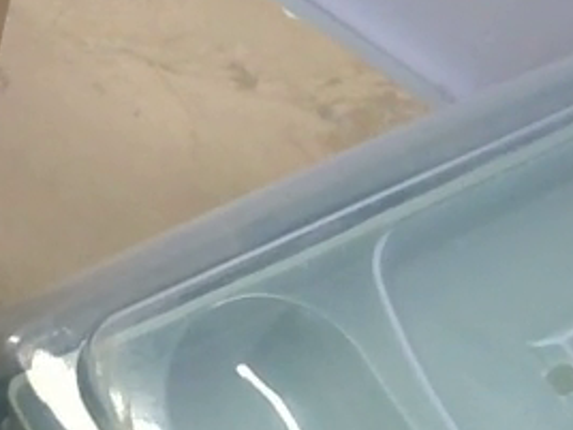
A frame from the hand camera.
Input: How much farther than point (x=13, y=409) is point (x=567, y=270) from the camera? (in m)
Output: 0.081
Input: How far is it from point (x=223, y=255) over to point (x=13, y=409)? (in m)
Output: 0.077
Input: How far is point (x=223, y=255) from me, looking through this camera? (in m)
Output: 0.277
